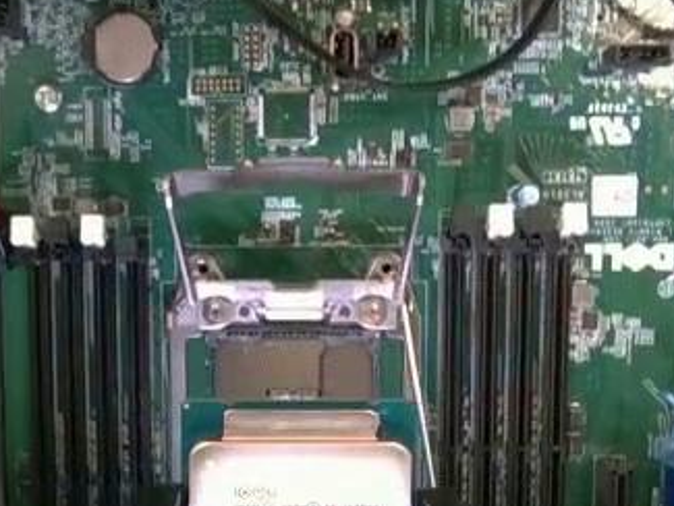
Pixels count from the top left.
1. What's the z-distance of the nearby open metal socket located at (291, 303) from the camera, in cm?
Approximately 24.1 centimeters
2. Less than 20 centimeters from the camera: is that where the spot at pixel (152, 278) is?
No
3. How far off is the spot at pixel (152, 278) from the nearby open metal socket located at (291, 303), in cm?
Approximately 4.4 centimeters
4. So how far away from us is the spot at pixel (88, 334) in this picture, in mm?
Approximately 244 millimeters
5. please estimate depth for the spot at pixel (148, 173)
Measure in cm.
Approximately 24.5 centimeters
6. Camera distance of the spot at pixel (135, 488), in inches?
Approximately 9.7 inches
